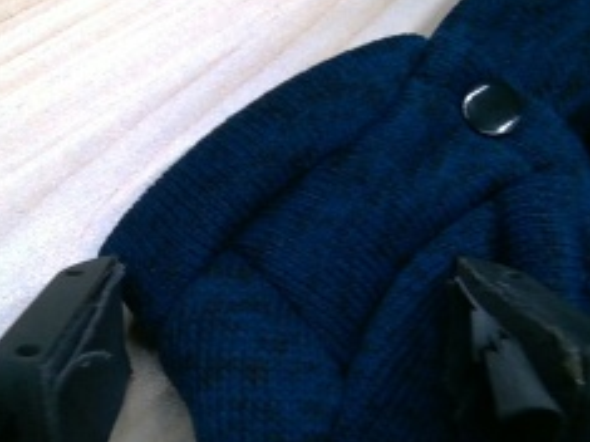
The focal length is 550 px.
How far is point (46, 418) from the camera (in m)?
0.064
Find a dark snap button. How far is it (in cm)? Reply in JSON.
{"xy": [493, 106], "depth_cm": 10.3}
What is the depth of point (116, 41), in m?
0.135
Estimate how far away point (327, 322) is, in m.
0.085
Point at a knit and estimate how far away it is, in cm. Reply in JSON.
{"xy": [297, 345], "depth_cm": 8.3}
